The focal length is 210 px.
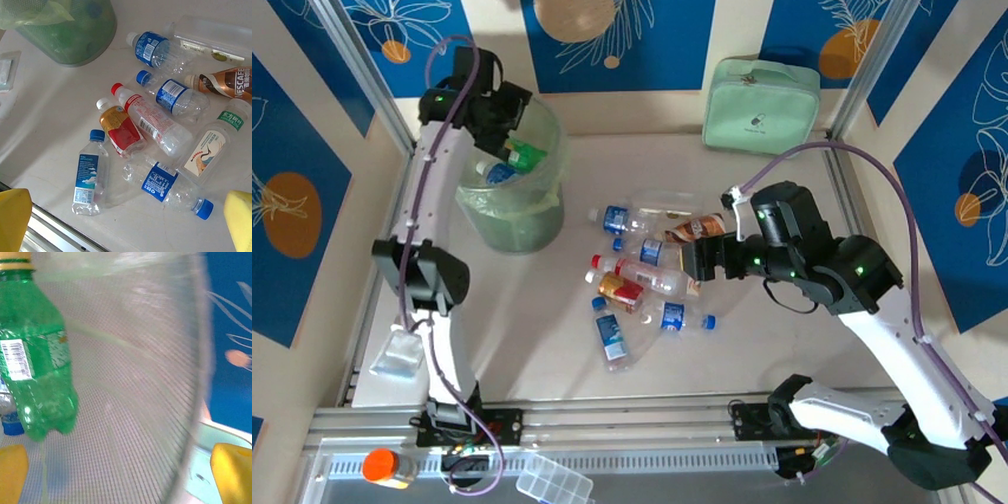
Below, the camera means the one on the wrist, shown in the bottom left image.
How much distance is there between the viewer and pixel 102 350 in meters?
0.18

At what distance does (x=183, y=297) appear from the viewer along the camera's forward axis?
0.424 feet

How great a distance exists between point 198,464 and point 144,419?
461 mm

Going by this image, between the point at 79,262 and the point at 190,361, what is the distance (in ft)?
0.34

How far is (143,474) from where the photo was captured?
15.0cm

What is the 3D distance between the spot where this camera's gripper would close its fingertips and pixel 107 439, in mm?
84

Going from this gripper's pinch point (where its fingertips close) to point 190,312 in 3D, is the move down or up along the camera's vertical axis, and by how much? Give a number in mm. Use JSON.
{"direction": "up", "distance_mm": 76}

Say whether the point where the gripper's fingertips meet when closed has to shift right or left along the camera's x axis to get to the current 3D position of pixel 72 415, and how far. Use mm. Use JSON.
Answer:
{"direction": "left", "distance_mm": 45}

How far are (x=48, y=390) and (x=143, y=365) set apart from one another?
80mm

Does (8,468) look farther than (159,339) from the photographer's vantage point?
No

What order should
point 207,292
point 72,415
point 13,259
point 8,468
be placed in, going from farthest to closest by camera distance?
1. point 207,292
2. point 72,415
3. point 13,259
4. point 8,468

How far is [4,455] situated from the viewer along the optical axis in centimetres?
7.7

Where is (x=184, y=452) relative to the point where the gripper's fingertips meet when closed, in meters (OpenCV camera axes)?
(0.044, 0.018, 0.052)

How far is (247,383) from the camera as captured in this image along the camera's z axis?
38.1cm

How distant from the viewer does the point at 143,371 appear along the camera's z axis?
16.1 centimetres

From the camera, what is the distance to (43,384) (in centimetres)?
16.1

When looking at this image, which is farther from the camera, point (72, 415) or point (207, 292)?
point (207, 292)

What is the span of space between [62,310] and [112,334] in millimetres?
61

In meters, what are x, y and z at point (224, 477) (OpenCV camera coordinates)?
(0.040, 0.040, 0.085)

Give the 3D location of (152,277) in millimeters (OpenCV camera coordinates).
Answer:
(16, -62, 128)

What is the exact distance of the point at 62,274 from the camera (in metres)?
0.16

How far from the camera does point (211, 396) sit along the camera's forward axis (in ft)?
1.55

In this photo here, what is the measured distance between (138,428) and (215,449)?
0.08 meters

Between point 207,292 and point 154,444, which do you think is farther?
point 207,292

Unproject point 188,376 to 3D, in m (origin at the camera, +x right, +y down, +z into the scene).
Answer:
(0.043, -0.001, 0.144)

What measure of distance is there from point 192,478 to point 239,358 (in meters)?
0.41

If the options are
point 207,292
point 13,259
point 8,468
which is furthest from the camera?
point 207,292
